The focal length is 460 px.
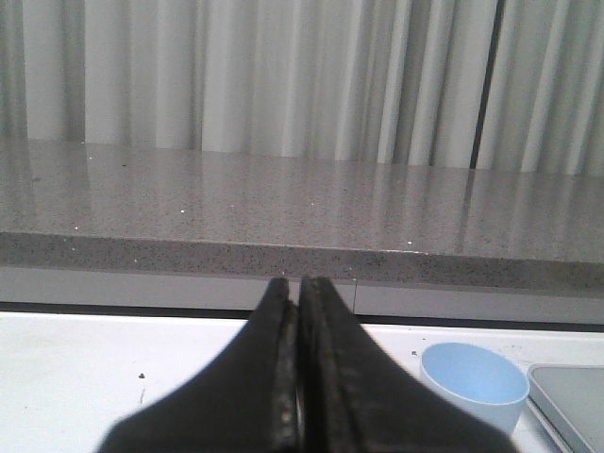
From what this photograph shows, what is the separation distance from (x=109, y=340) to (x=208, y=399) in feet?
1.584

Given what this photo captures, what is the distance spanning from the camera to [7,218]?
0.552 metres

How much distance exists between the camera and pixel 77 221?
1.848ft

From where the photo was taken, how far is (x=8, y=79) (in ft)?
3.608

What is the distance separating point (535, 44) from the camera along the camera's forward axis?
1134mm

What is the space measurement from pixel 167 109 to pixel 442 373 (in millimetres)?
922

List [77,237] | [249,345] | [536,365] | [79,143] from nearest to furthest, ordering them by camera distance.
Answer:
[249,345] < [536,365] < [77,237] < [79,143]

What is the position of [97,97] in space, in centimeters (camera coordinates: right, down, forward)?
(-48.0, -25.2, 109.1)

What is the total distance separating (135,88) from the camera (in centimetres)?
111.5

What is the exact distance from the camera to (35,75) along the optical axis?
107.3 centimetres

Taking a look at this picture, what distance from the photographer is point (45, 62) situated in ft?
3.524

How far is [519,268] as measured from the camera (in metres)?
0.552

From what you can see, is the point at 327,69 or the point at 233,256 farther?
the point at 327,69

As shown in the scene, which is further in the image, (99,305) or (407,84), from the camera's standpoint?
(407,84)

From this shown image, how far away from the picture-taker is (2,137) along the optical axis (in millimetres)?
1119

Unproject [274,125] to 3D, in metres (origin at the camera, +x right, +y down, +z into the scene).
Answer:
(-0.072, -0.199, 1.158)

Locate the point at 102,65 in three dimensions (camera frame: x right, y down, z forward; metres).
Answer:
(-0.461, -0.322, 1.073)

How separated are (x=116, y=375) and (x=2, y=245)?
21.1cm

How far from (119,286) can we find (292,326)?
1.609 feet

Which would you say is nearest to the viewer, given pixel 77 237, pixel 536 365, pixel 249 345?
pixel 249 345

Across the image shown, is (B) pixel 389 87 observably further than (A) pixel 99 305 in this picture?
Yes

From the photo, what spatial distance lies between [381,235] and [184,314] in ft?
0.860

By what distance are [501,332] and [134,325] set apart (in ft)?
1.427
